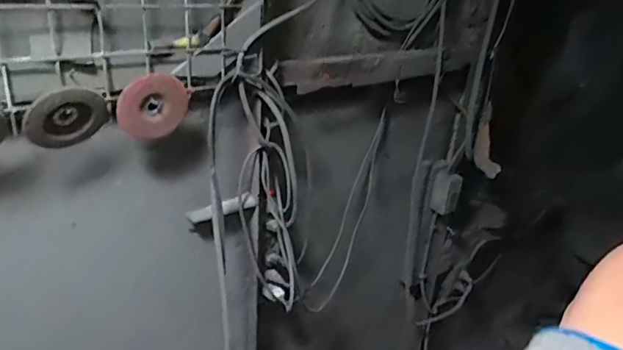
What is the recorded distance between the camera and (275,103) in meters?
0.742

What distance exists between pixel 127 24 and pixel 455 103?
0.754 metres

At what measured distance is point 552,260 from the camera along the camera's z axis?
4.681 ft

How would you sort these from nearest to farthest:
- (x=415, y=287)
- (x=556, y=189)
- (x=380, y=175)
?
(x=380, y=175), (x=415, y=287), (x=556, y=189)

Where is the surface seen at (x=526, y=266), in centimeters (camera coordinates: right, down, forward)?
(63.9, 27.2, 145.8)

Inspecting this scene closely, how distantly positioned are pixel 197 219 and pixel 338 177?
35.6cm

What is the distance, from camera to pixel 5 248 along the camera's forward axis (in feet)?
2.155

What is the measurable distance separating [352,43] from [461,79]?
11.85 inches

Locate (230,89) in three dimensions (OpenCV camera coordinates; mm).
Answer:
(-116, -123, 702)

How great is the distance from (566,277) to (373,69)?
1.026 meters

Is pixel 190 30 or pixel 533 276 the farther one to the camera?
pixel 533 276

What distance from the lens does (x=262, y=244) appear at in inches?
34.64

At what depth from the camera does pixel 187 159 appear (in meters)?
0.742

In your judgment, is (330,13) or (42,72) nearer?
(42,72)

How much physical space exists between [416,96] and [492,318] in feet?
3.398

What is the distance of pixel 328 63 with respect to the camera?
2.860 feet

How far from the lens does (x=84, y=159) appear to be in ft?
2.152

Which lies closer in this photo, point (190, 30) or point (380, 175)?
point (190, 30)

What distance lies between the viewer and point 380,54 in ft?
2.929

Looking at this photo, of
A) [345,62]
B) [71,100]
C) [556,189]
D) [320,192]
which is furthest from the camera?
[556,189]

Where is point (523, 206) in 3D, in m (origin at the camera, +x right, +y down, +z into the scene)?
(0.658, 0.099, 1.521)

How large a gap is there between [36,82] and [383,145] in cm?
71.3

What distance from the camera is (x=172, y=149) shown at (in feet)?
2.408
